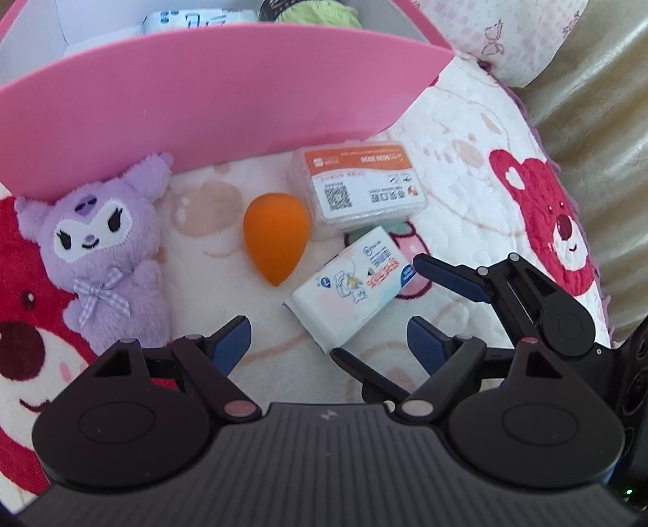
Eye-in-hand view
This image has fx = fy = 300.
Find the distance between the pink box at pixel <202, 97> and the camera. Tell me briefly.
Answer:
Roughly 12.3 cm.
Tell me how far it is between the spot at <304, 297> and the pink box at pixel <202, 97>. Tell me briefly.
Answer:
Around 12.0 cm.
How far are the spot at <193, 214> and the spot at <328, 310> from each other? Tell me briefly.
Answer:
approx 10.4 cm
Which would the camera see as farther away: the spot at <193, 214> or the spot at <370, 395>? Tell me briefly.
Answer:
Farther: the spot at <193, 214>
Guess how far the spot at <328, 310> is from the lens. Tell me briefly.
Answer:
About 17.1 cm from the camera.
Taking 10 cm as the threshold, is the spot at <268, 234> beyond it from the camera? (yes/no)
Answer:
Yes.
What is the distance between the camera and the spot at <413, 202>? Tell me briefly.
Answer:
It's about 20.3 cm away.
